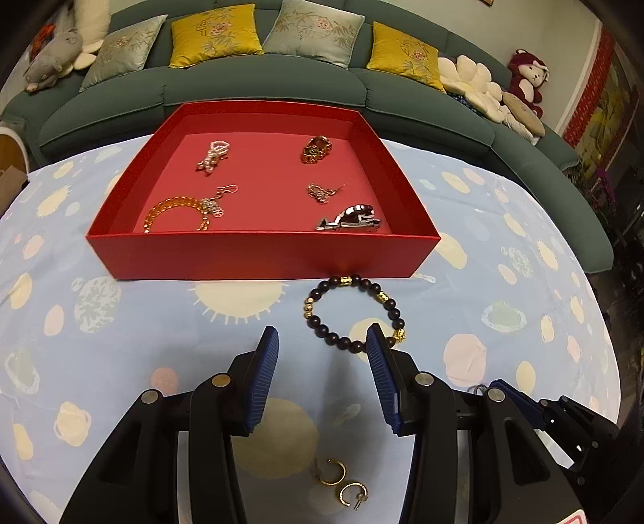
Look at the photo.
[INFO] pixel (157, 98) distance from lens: 53.7 centimeters
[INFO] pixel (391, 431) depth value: 12.5 centimeters
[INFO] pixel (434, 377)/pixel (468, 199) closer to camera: Pixel (434, 377)
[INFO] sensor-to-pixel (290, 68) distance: 66.2 centimeters
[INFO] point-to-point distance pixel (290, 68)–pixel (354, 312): 90.3 centimeters
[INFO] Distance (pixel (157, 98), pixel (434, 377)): 96.1 centimeters
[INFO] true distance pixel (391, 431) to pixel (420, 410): 7.9 centimeters
